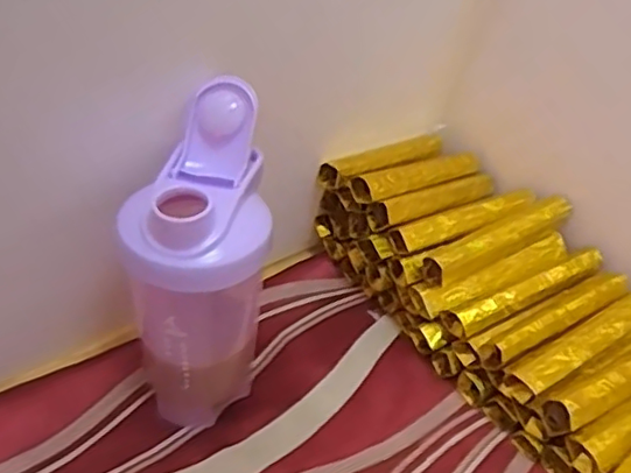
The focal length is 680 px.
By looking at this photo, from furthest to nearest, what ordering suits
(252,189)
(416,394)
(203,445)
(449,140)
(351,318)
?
(449,140) > (351,318) > (416,394) > (203,445) > (252,189)

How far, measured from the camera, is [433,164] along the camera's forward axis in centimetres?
57.1

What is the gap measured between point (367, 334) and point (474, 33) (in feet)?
0.874

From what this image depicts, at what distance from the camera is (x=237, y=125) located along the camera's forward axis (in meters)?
0.406

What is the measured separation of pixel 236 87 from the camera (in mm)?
406

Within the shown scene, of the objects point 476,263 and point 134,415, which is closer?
point 134,415

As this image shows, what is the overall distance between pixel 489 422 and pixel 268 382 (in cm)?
15.5

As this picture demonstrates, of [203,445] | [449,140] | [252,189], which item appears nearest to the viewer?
[252,189]

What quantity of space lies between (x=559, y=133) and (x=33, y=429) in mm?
488

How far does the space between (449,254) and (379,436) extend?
140mm

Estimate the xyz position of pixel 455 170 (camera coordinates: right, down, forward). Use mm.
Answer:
(118, -55, 581)

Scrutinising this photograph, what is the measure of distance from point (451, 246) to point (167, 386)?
0.229 metres

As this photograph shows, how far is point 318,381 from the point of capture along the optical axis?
1.613 feet

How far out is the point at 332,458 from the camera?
1.460 feet

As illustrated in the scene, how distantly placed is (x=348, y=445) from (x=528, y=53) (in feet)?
1.171

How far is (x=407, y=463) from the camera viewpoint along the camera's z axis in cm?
44.7

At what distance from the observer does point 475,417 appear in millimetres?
480

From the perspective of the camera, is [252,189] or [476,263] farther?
[476,263]

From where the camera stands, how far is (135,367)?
0.481 m

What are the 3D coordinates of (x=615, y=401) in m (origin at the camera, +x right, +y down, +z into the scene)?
(0.190, 0.105, 0.444)

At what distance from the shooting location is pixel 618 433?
0.430 metres

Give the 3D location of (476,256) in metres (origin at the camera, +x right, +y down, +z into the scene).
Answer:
(0.118, 0.015, 0.507)

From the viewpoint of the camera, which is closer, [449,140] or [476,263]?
[476,263]
